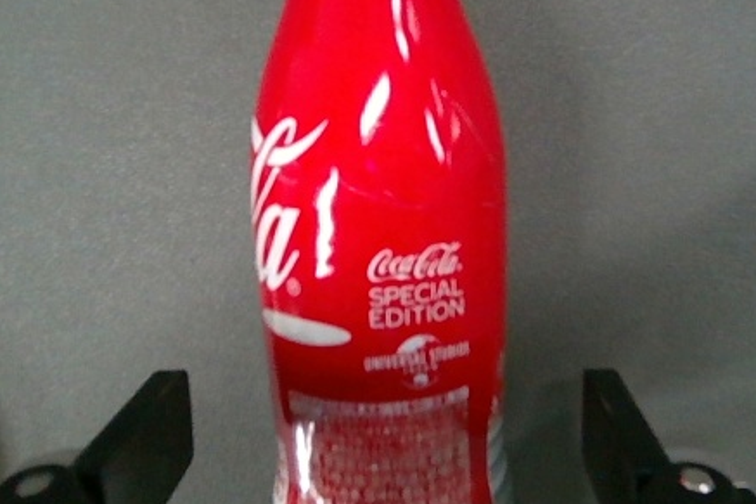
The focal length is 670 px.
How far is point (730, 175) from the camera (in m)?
0.157
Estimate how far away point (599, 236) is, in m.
0.162
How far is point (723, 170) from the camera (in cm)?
15.8
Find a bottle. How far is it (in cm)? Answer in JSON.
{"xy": [376, 134], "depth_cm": 11.3}
